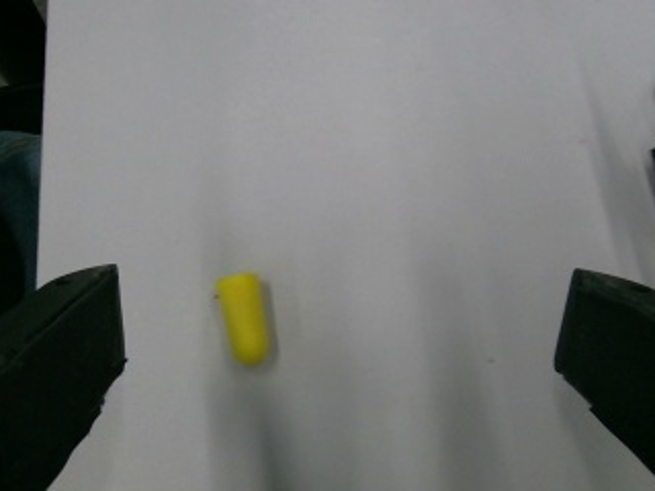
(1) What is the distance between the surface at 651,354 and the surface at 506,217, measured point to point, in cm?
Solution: 7.1
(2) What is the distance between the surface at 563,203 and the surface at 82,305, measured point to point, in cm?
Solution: 13.1
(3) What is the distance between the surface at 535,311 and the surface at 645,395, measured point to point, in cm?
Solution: 5.9
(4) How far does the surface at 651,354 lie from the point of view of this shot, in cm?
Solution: 7.1
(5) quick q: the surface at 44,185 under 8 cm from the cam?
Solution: no
